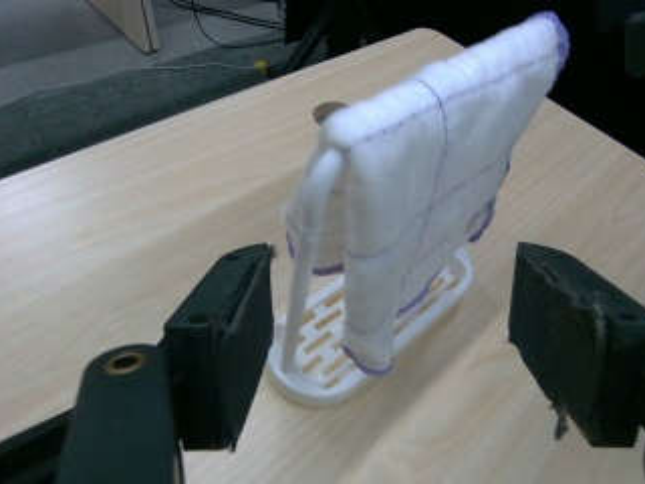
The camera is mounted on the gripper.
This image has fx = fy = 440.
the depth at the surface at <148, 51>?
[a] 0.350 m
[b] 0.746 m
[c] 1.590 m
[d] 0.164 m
[c] 1.590 m

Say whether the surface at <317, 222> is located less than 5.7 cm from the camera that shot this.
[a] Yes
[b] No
[b] No

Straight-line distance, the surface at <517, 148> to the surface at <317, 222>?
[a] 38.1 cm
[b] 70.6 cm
[a] 38.1 cm

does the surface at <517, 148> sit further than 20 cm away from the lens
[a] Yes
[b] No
[a] Yes

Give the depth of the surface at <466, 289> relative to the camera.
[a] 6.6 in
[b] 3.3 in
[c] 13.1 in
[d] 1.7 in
[c] 13.1 in

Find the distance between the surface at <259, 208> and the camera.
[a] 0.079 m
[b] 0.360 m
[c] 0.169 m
[b] 0.360 m

